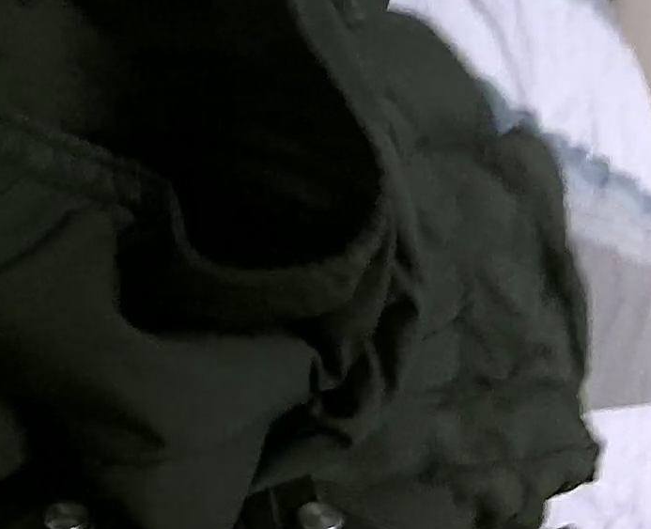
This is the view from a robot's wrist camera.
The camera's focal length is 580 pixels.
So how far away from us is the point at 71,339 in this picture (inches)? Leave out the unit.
2.9
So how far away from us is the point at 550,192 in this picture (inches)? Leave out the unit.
12.0
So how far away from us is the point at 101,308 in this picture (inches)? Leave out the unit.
3.0
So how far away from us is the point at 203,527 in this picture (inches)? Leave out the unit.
3.0
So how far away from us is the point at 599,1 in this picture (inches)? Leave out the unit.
33.0
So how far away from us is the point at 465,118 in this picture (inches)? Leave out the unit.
12.6
